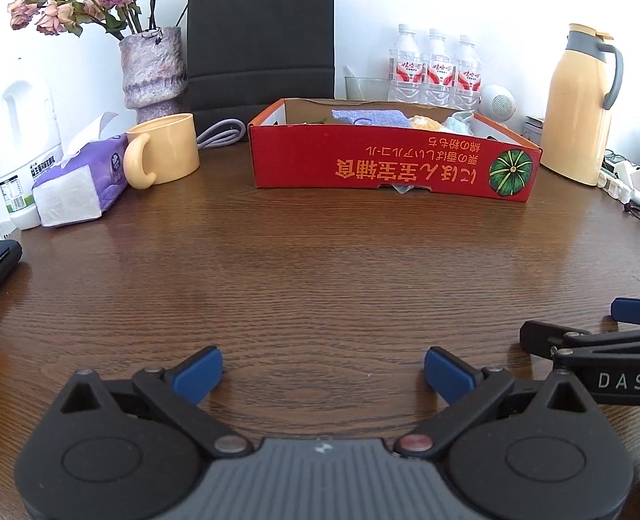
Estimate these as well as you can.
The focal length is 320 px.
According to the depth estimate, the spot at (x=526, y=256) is 234 mm from the camera.
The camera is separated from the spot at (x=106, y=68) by 501 mm.
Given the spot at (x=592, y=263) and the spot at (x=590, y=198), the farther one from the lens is the spot at (x=590, y=198).
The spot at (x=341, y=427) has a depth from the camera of 127 mm.
